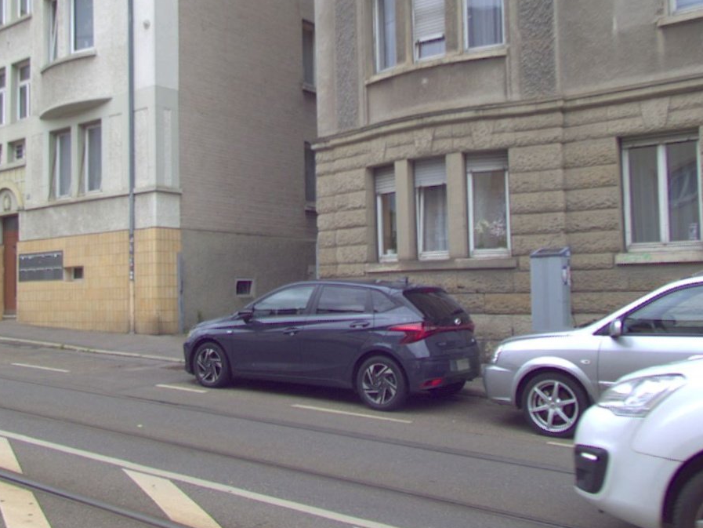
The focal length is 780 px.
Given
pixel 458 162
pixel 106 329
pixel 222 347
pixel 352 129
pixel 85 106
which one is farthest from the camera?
pixel 85 106

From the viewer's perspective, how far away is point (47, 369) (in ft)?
35.5

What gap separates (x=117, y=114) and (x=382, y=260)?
301 inches

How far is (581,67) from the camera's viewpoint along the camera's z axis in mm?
12049

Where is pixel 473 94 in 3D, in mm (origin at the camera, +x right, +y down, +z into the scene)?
(1868, -2570, 12550)

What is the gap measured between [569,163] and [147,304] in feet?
29.6

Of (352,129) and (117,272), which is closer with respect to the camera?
(352,129)

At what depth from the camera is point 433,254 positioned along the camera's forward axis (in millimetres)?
12840

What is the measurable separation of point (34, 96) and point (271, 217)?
6723 mm

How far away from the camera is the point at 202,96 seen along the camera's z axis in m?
17.7

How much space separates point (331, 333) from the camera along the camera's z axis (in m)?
9.20

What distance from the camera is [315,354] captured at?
935 centimetres

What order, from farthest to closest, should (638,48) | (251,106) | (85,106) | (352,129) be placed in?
(251,106) > (85,106) > (352,129) > (638,48)

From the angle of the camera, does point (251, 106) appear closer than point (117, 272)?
No

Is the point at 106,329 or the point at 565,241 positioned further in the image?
the point at 106,329

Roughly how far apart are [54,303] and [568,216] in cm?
1214

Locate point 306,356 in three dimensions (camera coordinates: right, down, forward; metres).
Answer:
(-0.55, 1.08, 9.43)

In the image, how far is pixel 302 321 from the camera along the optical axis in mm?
9456

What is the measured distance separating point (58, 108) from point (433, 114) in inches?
395

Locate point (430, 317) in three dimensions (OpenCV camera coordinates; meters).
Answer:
(0.86, 0.57, 8.94)

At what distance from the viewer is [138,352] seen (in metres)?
13.5

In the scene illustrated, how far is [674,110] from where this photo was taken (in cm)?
1137

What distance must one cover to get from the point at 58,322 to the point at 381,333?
11628mm
